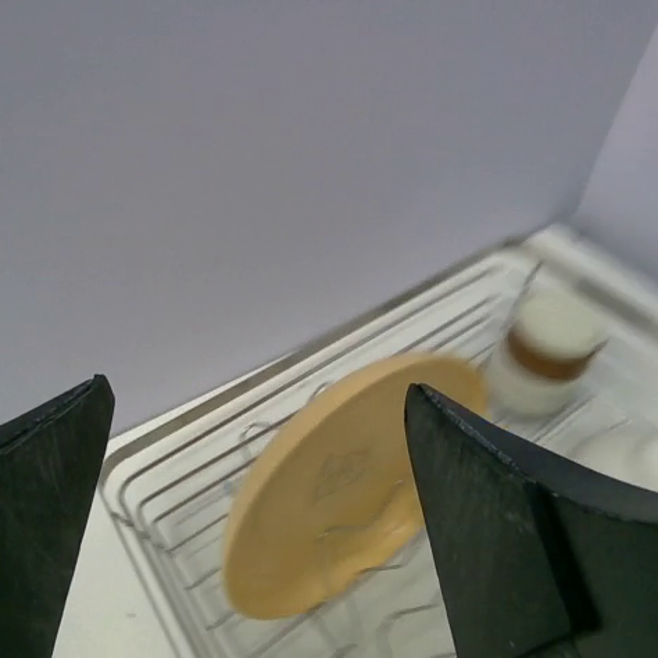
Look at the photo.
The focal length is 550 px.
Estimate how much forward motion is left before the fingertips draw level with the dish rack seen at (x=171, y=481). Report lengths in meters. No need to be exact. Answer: 0.10 m
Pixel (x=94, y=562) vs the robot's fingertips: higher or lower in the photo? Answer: Lower
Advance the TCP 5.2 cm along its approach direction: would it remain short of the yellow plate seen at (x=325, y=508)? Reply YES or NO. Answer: NO
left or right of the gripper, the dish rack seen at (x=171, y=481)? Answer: Left
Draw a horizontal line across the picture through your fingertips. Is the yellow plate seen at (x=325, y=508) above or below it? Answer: Below
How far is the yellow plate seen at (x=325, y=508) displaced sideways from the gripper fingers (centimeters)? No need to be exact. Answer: Right by 3 cm
